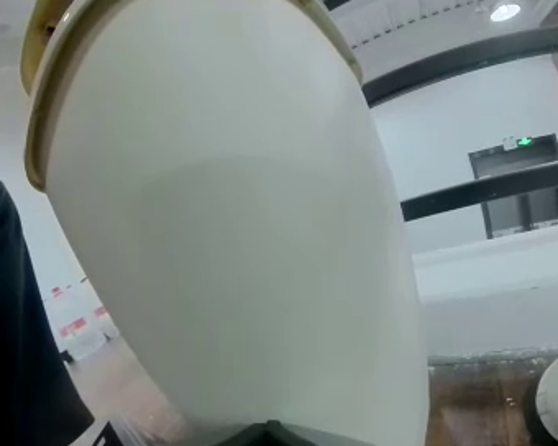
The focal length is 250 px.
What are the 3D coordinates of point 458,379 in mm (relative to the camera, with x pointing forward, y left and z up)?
(258, -260, -201)

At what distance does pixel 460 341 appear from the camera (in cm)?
29.5

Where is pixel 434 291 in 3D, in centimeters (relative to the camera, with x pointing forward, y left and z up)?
(34.3, -24.3, -9.3)

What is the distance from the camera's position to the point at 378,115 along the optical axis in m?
4.27

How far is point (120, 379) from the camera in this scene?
0.76 meters

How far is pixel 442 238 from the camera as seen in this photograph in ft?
11.48

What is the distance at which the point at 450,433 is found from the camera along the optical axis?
0.19m

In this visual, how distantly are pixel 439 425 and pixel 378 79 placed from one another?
508 millimetres

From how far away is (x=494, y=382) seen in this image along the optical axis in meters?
0.22

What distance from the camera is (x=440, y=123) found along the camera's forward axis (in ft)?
13.22

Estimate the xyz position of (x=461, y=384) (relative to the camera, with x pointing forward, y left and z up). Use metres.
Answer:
(0.247, -0.259, -0.202)

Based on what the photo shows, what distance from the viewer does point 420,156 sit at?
3998 mm

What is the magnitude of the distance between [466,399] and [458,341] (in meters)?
0.09

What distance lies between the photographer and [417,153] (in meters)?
4.02
